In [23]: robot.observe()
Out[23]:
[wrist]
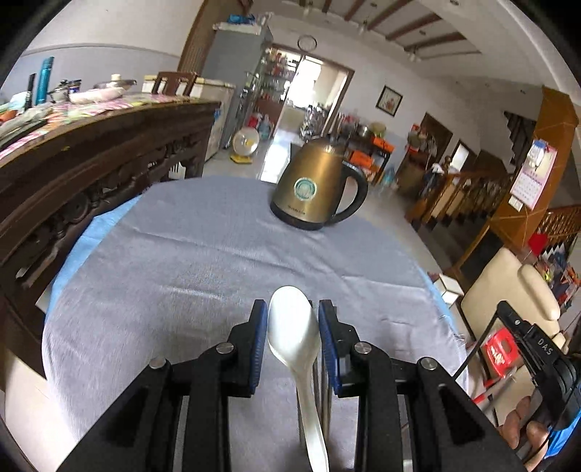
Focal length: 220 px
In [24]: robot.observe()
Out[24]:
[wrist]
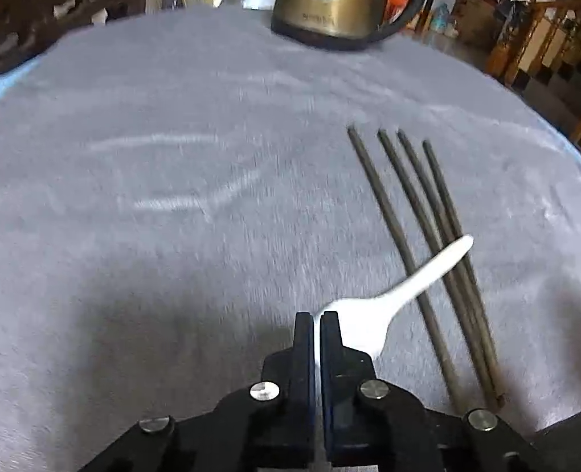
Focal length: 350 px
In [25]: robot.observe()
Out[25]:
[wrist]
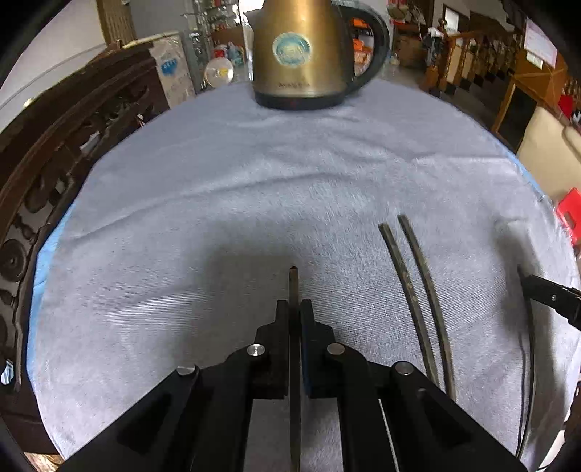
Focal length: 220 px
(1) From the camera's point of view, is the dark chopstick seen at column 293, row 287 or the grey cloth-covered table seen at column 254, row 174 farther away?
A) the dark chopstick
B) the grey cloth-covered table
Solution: B
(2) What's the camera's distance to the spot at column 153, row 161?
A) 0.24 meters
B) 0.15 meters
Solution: A
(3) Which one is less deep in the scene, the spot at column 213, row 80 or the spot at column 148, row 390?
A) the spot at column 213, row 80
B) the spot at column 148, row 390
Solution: B
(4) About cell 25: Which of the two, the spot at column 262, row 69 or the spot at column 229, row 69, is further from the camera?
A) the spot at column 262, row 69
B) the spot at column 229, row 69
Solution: B
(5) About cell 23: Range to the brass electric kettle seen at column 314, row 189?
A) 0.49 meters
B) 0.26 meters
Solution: A
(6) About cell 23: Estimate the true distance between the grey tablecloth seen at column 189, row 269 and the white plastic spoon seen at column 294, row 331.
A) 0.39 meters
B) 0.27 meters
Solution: B
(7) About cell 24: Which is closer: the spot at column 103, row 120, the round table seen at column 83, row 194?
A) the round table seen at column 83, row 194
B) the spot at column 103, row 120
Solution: A
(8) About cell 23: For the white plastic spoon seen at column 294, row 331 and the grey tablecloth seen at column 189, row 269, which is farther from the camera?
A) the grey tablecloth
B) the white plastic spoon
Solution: A
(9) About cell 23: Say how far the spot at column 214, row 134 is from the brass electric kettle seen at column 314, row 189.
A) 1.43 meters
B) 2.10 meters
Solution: B
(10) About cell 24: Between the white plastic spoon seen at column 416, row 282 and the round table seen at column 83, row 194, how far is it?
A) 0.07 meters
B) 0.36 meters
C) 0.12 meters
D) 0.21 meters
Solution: D
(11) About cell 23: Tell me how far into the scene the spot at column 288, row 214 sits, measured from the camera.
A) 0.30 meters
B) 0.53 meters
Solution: B
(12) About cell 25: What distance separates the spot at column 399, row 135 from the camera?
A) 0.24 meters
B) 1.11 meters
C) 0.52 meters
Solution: A
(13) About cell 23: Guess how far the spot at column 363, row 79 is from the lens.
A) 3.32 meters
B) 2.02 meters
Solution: A
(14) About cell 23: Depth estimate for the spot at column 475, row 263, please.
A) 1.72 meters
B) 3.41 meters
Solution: A
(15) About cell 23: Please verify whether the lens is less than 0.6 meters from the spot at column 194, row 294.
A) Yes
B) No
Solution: A
